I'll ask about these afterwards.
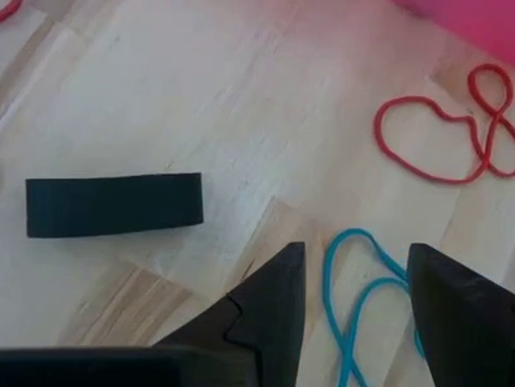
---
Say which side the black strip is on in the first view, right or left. left
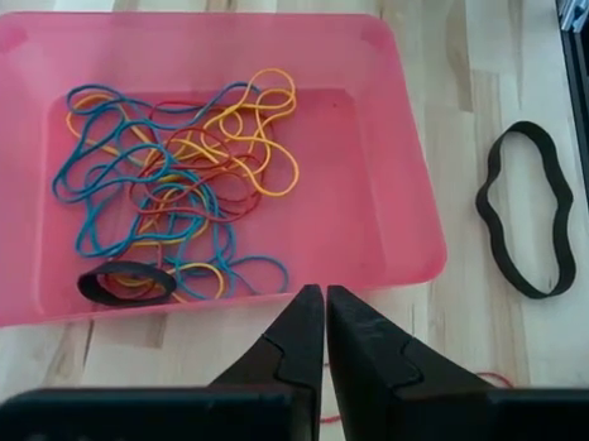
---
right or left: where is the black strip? right
